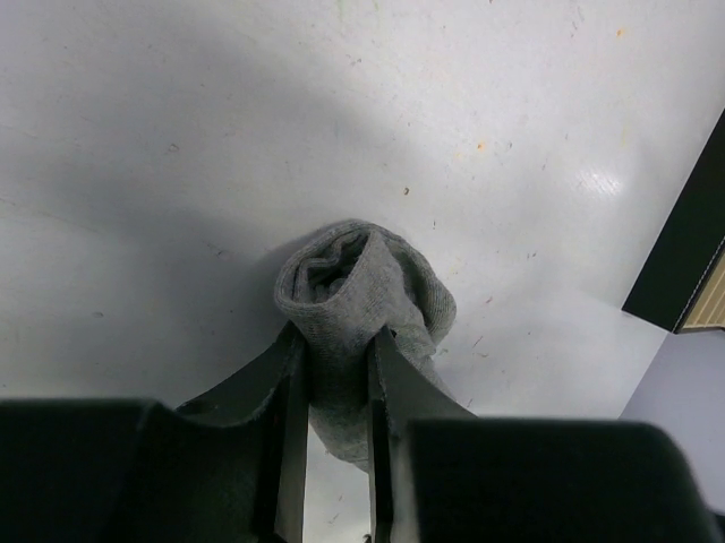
- I need to know which is nearer the camera, the surface at column 499, row 217 or the plain light grey sock at pixel column 363, row 295.
- the plain light grey sock at pixel column 363, row 295
- Which is more close to camera, the surface at column 608, row 407 or the surface at column 44, row 337?
- the surface at column 44, row 337
- For this image, determine the depth of the surface at column 306, row 167.
- approximately 14cm
- Depth estimate for the surface at column 151, row 203, please.
- approximately 11cm
- Estimate how far from the lens the surface at column 41, row 373 is.
- approximately 11cm
- How far does the camera sit from the surface at column 163, row 194?
- approximately 12cm
